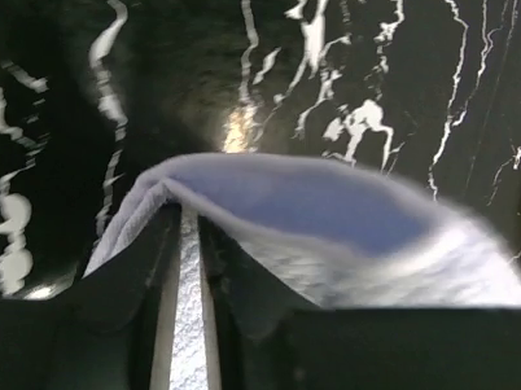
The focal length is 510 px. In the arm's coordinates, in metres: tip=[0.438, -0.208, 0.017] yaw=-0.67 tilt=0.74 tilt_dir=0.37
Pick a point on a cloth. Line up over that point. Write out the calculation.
Cloth: at (359, 232)
Spot straight below the gripper: (185, 224)
Offset right in the picture: about 0.073 m
Offset up in the picture: about -0.017 m
Picture right, in the arm's axes = (cos(yaw), sin(yaw)) = (cos(-0.67), sin(-0.67)) = (0.784, -0.621)
Picture up, in the arm's axes = (-sin(yaw), cos(yaw)) = (0.621, 0.784)
Move = offset right * picture right + offset up * picture up = 0.073 * (0.784, -0.621) + (-0.017) * (0.621, 0.784) = (0.047, -0.059) m
Goal = tip + move = (0.438, -0.208) + (0.047, -0.059) = (0.485, -0.267) m
Distance to move = sqrt(0.047^2 + (-0.059)^2) = 0.075 m
Lined up already (within 0.02 m)? 0.075 >= 0.02, so no
